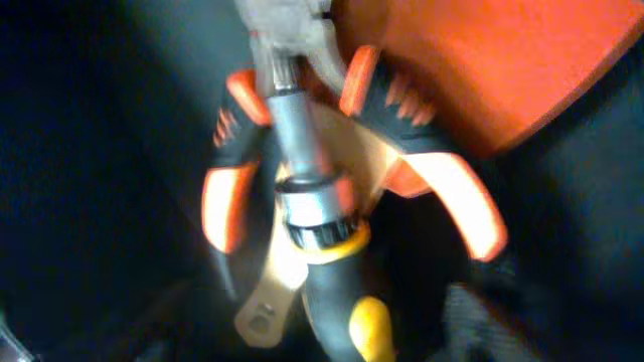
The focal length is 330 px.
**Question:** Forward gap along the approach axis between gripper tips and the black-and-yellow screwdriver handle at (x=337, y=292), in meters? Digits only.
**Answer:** 0.006

